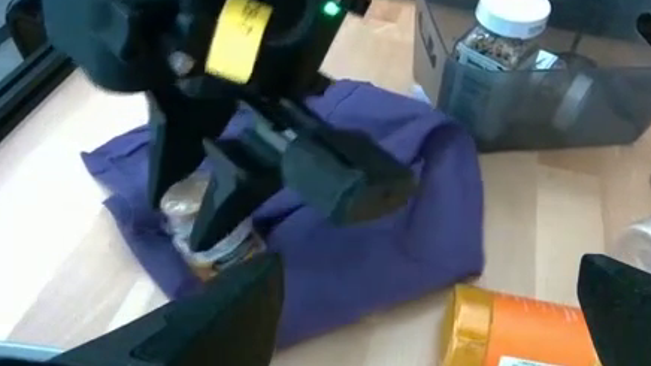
(1) Does the white-capped jar at (506,30) or the orange jar at (521,344) sit farther from the camera?
1. the white-capped jar
2. the orange jar
Solution: 1
(2) Does the point at (114,226) or the point at (371,181) sit farther from the camera?
1. the point at (114,226)
2. the point at (371,181)
Solution: 1
(3) Does the point at (423,214) or the point at (327,142) sit farther from the camera?
1. the point at (423,214)
2. the point at (327,142)
Solution: 1
(4) Does the point at (230,162) or the point at (221,132) sit farther from the camera?
1. the point at (230,162)
2. the point at (221,132)
Solution: 2
(5) camera to the point at (303,75) distance pls
1. 8in
2. 57in
3. 30in
4. 16in
Solution: 1
(6) Let me check the distance from the point at (303,75) to the orange jar at (521,344).
1. 6in
2. 20in
3. 11in
Solution: 1
